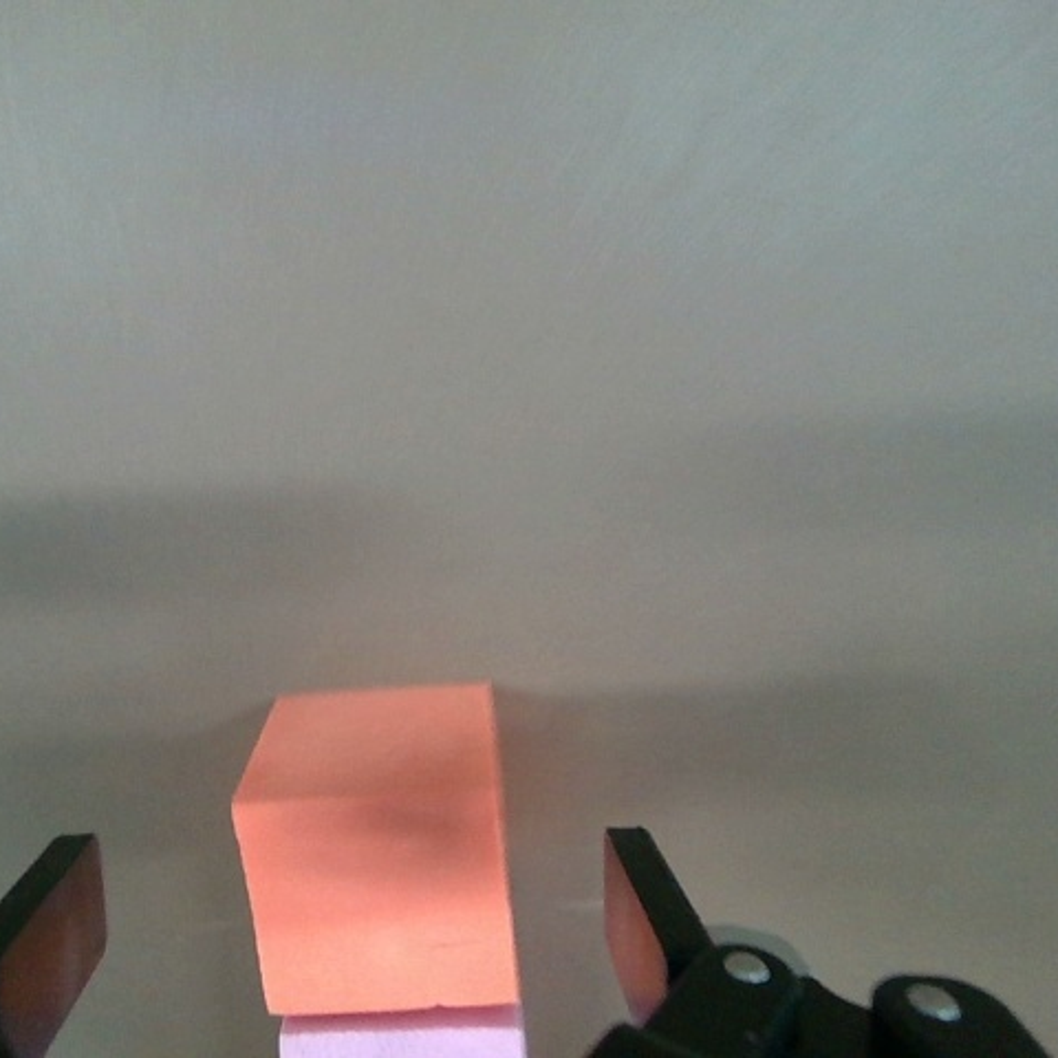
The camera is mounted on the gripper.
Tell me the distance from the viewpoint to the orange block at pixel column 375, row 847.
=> 7.6 inches
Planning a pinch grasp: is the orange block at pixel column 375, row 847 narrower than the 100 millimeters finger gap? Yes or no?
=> yes
